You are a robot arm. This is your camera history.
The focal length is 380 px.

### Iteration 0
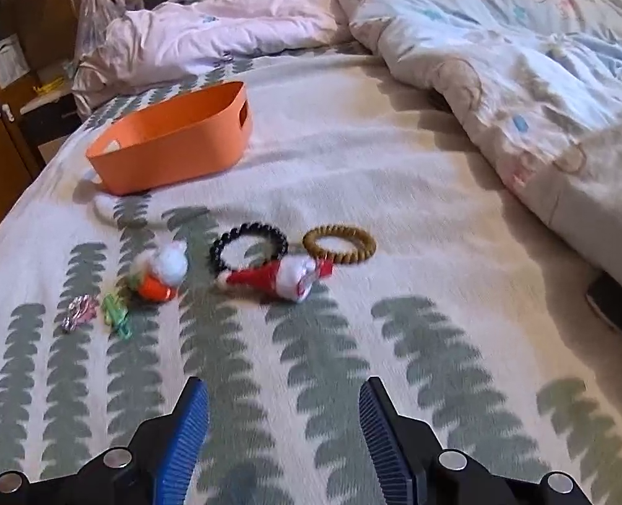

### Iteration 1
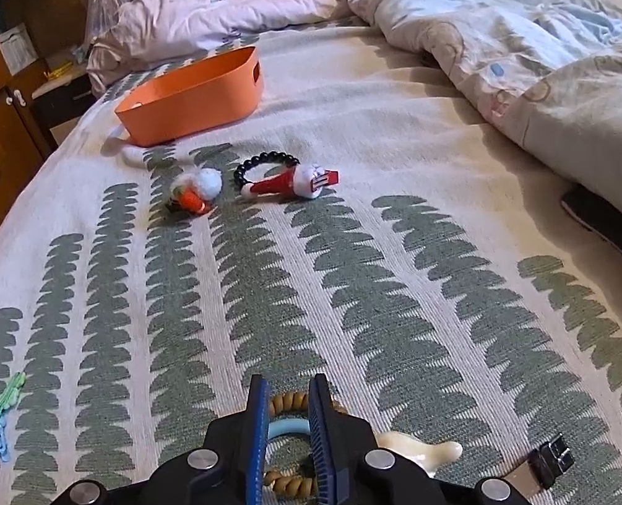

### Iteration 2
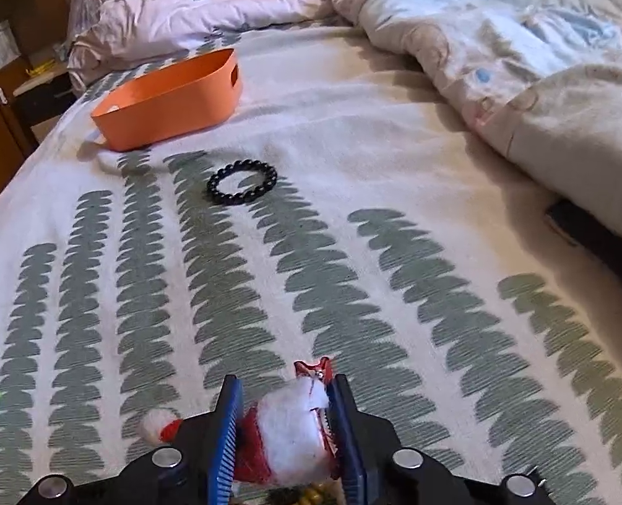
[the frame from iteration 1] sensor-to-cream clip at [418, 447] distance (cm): 14.0
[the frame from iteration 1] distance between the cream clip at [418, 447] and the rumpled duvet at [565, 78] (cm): 35.1
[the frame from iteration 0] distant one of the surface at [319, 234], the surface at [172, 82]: surface at [172, 82]
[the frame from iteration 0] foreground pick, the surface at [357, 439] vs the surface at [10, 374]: surface at [357, 439]
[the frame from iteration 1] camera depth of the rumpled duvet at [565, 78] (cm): 28.2
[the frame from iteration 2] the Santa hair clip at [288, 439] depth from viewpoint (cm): 9.3
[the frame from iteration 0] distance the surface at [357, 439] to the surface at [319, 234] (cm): 17.6
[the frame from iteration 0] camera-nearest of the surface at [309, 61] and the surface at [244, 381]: surface at [244, 381]
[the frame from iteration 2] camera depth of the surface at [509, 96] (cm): 32.9
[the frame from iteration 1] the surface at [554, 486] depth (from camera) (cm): 13.1
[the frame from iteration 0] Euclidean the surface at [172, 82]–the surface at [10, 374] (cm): 72.5
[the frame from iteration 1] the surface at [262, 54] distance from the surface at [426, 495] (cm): 79.1
